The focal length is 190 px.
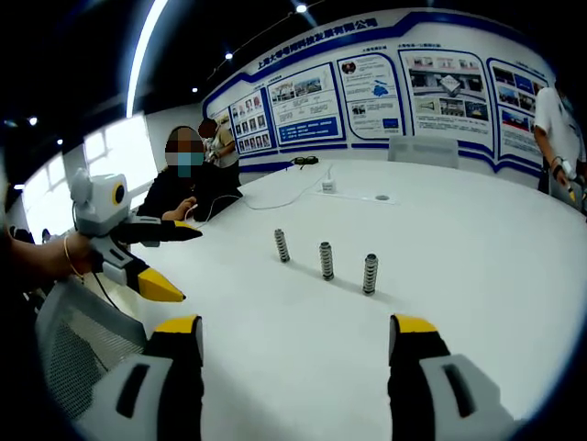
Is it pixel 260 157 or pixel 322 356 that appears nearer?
pixel 322 356

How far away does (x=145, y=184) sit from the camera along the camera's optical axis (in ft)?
10.939

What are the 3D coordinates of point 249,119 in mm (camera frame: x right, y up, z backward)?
(-854, 1948, -3048)

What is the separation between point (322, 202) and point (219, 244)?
299 mm

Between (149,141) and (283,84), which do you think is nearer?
(283,84)

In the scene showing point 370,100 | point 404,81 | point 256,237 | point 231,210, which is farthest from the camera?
point 370,100

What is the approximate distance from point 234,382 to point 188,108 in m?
5.459

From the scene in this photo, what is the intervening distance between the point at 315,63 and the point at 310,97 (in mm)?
512

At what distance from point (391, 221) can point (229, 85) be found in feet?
13.390

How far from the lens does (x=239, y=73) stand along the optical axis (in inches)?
103.02

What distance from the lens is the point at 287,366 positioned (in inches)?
6.26

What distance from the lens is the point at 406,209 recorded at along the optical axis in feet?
1.370

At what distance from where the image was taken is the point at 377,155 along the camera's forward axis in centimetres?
203.9

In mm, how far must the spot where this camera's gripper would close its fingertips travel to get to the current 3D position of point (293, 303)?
119

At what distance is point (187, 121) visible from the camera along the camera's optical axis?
3764mm

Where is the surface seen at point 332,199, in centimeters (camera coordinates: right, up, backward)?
(10.2, 7.8, -54.3)

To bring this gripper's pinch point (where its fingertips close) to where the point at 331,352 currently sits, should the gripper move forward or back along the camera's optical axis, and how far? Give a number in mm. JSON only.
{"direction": "forward", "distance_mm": 41}

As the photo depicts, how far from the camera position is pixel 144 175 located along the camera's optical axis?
10.743ft

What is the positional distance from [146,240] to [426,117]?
2.277m

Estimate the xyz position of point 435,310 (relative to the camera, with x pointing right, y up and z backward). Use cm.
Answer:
(16.7, -10.0, -17.3)

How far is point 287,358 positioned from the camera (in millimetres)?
167

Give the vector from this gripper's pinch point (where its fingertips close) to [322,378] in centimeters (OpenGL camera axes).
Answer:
(2.0, -8.2, -1.5)

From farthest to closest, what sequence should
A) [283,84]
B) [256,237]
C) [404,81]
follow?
[283,84], [404,81], [256,237]

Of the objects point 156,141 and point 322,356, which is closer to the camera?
point 322,356

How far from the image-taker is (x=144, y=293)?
13.9 cm

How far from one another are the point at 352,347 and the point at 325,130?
2578 millimetres

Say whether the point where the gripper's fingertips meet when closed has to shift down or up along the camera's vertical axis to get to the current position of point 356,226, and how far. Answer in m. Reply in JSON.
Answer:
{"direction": "up", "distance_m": 0.063}
